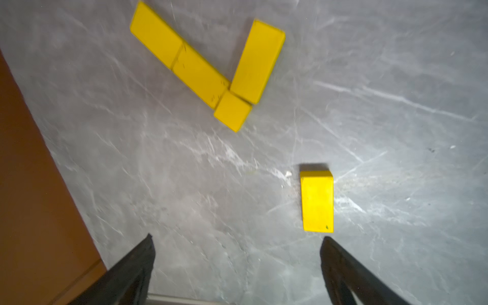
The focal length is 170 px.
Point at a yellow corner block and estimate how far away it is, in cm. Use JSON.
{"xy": [150, 28], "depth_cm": 17.4}
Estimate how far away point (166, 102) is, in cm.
20.9
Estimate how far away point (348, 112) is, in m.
0.158
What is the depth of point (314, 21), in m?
0.147
